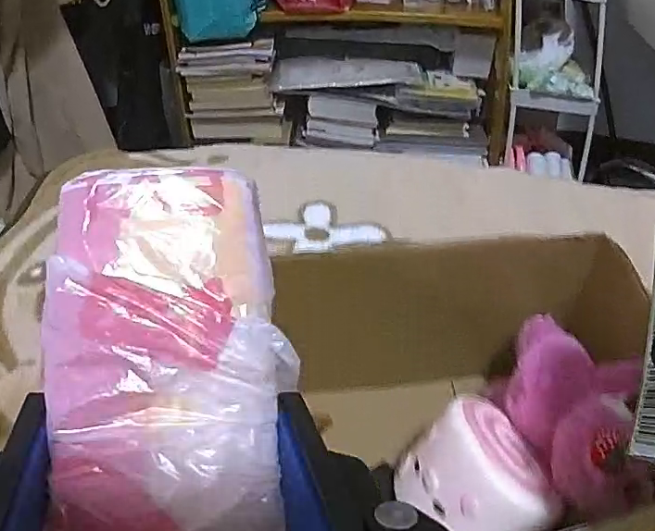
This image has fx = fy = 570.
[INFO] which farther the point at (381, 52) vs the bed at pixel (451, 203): point at (381, 52)
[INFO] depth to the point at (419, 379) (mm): 339
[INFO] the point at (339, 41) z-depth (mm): 1129
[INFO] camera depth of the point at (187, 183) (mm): 120
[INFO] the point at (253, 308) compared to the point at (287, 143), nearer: point at (253, 308)
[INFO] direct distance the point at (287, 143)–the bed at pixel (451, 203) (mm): 743
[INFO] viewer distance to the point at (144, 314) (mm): 105
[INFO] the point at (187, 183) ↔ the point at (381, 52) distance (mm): 1119
